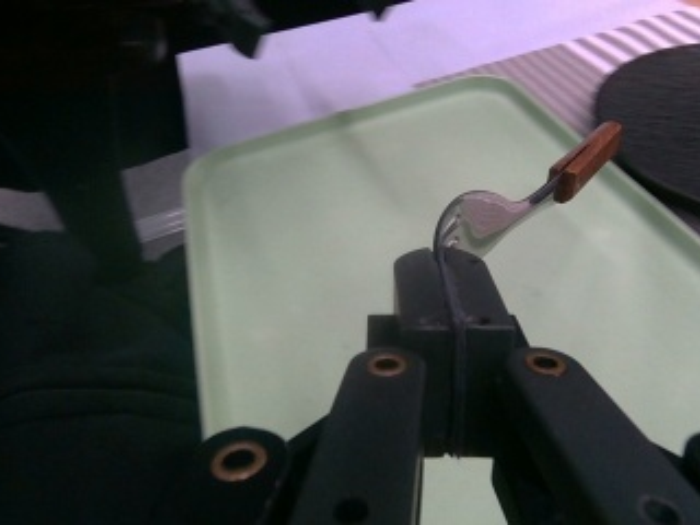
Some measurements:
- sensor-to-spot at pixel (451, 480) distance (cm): 19.4
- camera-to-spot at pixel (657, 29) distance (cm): 41.2
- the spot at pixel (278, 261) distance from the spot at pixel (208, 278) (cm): 4.3
